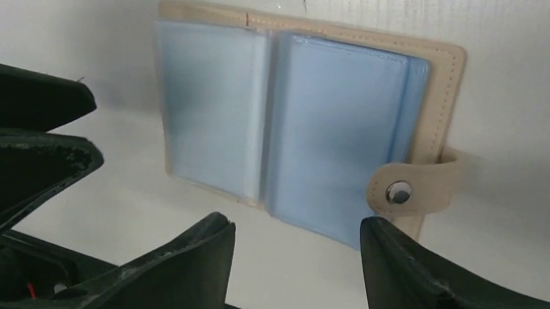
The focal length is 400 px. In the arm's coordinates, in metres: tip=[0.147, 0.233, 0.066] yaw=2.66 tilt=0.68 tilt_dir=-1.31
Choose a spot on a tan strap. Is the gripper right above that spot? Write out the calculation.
Tan strap: at (403, 189)
Going straight down, the gripper lands at: (348, 177)
Error right in the picture ≈ 0.032 m
Error up in the picture ≈ 0.010 m (measured in the arm's xy plane; from this camera angle, the point appears below the landing spot)
Picture right, in the arm's axes = (cos(yaw), sin(yaw)) = (cos(2.66), sin(2.66)) = (-0.886, 0.463)
Picture up, in the arm's axes = (-sin(yaw), cos(yaw)) = (-0.463, -0.886)
Move = error right × picture right + error up × picture up = 0.032 × (-0.886, 0.463) + 0.010 × (-0.463, -0.886) = (-0.033, 0.006) m
New position = tip + move = (0.147, 0.233) + (-0.033, 0.006) = (0.114, 0.239) m
Length of the move = √((-0.033)² + 0.006²) = 0.034 m
Lined up (within 0.02 m)? 0.034 ≥ 0.02, so no
